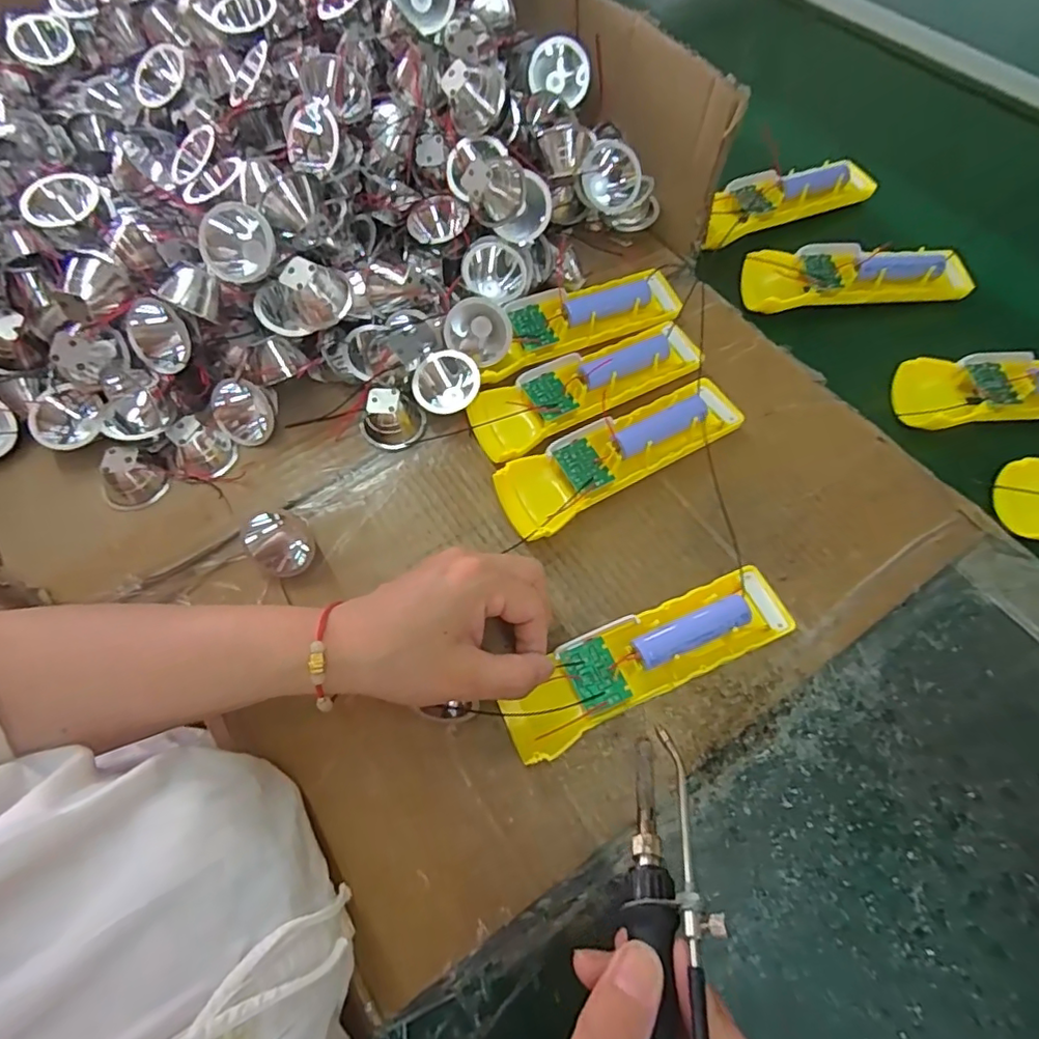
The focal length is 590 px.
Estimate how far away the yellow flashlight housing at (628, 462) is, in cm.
36.5
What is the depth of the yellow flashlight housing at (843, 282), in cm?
43.5
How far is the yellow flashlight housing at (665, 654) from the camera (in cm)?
30.5
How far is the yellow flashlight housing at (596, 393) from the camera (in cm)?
38.4
